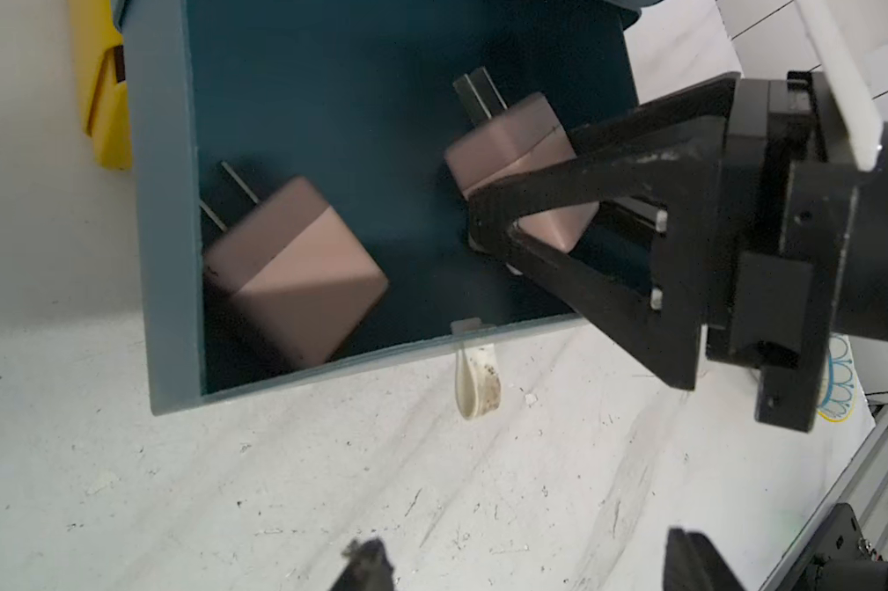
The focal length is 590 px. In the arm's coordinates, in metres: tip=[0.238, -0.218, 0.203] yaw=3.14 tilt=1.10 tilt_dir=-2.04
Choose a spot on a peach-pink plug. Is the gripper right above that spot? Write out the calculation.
Peach-pink plug: pixel (500, 146)
Where the gripper would land: (186, 543)
Gap right in the picture ~ 0.036 m
Gap up in the picture ~ 0.110 m
Picture right, in the arm's axes = (cos(yaw), sin(yaw)) = (cos(3.14), sin(3.14)) = (-1.000, 0.002)
Picture up, in the arm's axes = (-sin(yaw), cos(yaw)) = (-0.002, -1.000)
Move = gap right * picture right + gap up * picture up = 0.036 * (-1.000, 0.002) + 0.110 * (-0.002, -1.000) = (-0.036, -0.110) m
Goal = tip + move = (0.238, -0.218) + (-0.036, -0.110) = (0.202, -0.328) m
Distance to move = sqrt((-0.036)**2 + (-0.110)**2) = 0.116 m
Lined up (within 0.02 m)? 0.116 >= 0.02, so no
